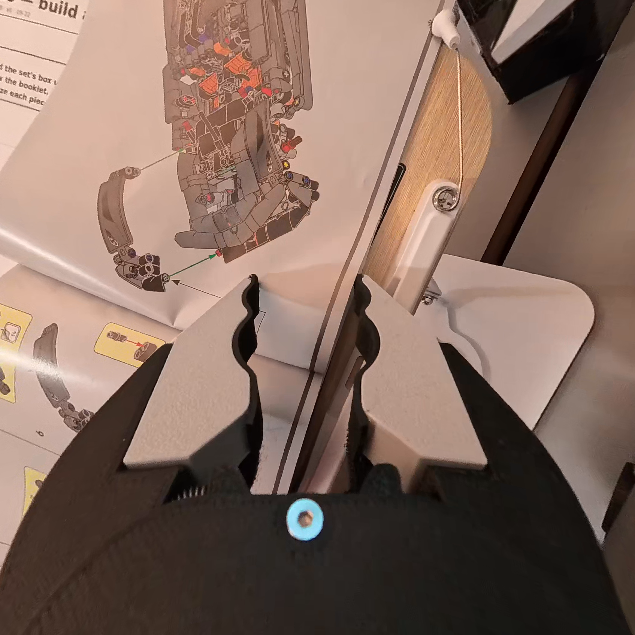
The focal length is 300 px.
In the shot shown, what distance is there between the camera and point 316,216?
150 mm

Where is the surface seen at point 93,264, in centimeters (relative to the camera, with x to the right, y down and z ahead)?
(-11.6, -2.8, 15.1)

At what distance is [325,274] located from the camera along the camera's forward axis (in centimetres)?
14.3

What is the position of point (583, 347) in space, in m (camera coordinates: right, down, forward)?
(0.196, 0.021, 0.230)

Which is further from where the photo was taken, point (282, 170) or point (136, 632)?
point (282, 170)

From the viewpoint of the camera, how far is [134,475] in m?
0.06

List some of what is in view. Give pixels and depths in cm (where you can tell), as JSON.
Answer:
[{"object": "wooden book stand", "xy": [426, 184]}, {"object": "printed instruction card", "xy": [6, 87], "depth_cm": 17.2}, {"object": "open instruction booklet", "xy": [298, 67], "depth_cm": 15.4}]

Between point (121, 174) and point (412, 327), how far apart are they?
0.16 meters

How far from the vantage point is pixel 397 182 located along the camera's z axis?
153 mm

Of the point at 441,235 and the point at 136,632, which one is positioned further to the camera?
the point at 441,235

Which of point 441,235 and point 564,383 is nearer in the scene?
point 441,235

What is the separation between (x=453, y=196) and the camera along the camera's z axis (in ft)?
0.46

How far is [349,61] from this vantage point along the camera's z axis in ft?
0.50

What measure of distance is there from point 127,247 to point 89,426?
0.11 metres

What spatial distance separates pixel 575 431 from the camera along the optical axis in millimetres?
224

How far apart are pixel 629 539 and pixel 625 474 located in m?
0.05

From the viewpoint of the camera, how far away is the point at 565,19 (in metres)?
0.23

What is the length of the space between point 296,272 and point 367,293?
0.140 feet
